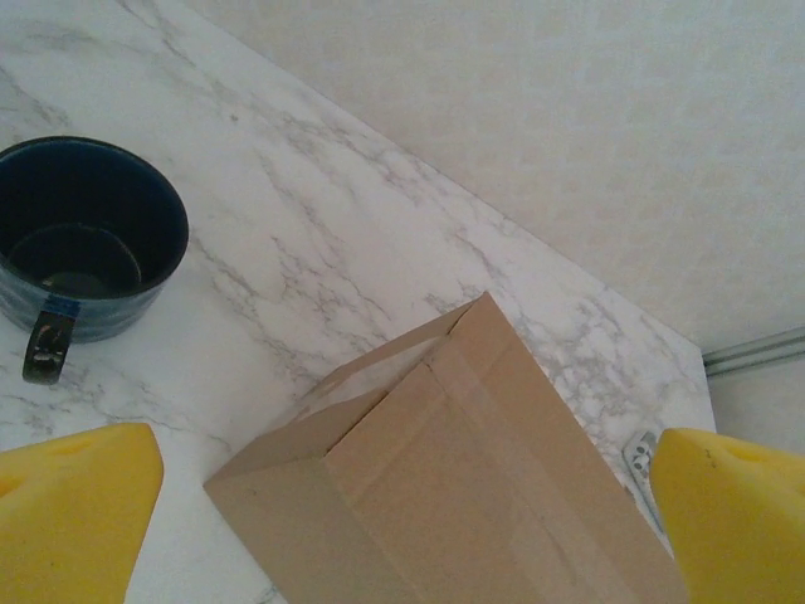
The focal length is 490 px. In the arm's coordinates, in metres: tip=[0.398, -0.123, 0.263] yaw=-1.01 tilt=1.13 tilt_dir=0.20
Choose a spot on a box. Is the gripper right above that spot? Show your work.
Box: pixel (466, 466)
Going straight down, the gripper lands at: (139, 518)
Error right in the image ~ 0.095 m
Error up in the image ~ 0.018 m
Image right, in the arm's axes = (cos(yaw), sin(yaw)) = (cos(-1.01), sin(-1.01)) = (0.532, -0.847)
Image up, in the arm's axes = (-sin(yaw), cos(yaw)) = (0.847, 0.532)
Move = error right * image right + error up * image up = 0.095 * (0.532, -0.847) + 0.018 * (0.847, 0.532) = (0.066, -0.071) m
Goal = tip + move = (0.398, -0.123) + (0.066, -0.071) = (0.464, -0.194) m
Length of the move = sqrt(0.066**2 + (-0.071)**2) = 0.097 m
Lined up (within 0.02 m)? 0.097 >= 0.02, so no
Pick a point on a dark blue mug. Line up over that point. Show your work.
Dark blue mug: pixel (82, 239)
Going straight down, the gripper lands at: (139, 518)
Error right in the image ~ -0.072 m
Error up in the image ~ 0.155 m
Image right, in the arm's axes = (cos(yaw), sin(yaw)) = (cos(-1.01), sin(-1.01)) = (0.532, -0.847)
Image up, in the arm's axes = (-sin(yaw), cos(yaw)) = (0.847, 0.532)
Move = error right * image right + error up * image up = -0.072 * (0.532, -0.847) + 0.155 * (0.847, 0.532) = (0.093, 0.143) m
Goal = tip + move = (0.398, -0.123) + (0.093, 0.143) = (0.491, 0.020) m
Length of the move = sqrt(0.093**2 + 0.143**2) = 0.171 m
Lined up to begin with (within 0.02 m)? 0.171 >= 0.02, so no
